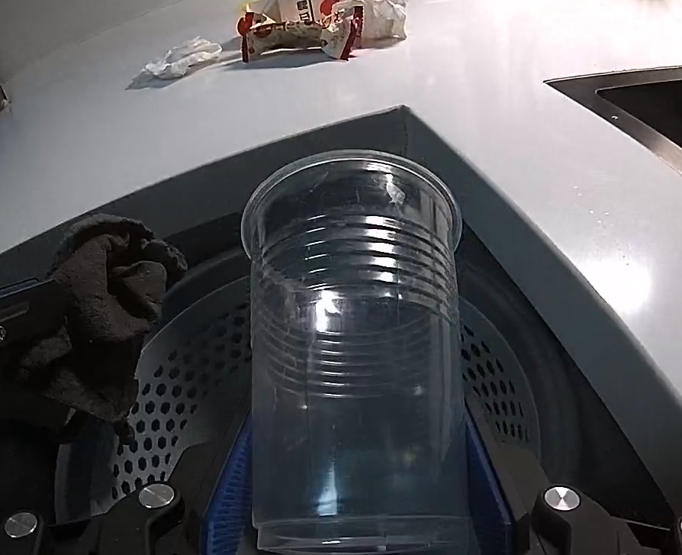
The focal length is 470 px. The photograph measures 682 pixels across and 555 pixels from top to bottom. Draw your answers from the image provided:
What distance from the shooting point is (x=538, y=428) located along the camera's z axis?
191 millimetres

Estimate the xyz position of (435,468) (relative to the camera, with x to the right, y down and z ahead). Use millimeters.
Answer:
(20, 40, 92)

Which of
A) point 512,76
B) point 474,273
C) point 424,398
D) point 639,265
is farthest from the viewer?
point 512,76

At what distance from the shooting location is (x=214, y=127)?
282 mm

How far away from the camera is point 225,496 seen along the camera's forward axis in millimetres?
82

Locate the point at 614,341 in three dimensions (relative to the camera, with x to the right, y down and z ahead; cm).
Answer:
(8.8, 2.0, 13.2)

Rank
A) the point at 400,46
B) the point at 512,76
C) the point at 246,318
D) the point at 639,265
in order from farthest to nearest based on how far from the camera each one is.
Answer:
the point at 400,46
the point at 246,318
the point at 512,76
the point at 639,265

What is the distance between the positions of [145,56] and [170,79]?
0.610 feet

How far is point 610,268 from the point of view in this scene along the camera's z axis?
0.470ft

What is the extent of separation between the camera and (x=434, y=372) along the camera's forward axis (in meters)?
0.100

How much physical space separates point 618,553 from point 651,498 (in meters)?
0.112

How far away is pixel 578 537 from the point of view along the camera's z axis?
0.202 feet

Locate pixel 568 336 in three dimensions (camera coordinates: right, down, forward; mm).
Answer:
(86, 22, 162)

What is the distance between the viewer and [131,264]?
0.192 metres

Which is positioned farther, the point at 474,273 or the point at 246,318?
the point at 246,318

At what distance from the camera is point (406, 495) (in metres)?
0.089

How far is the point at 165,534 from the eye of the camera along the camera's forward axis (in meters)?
0.070

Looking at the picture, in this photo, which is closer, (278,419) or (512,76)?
(278,419)

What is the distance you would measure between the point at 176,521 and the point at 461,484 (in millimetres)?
60

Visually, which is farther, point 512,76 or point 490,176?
point 512,76

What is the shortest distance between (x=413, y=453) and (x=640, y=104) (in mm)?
300

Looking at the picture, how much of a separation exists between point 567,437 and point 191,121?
0.292 metres

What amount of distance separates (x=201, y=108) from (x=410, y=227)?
0.257 meters
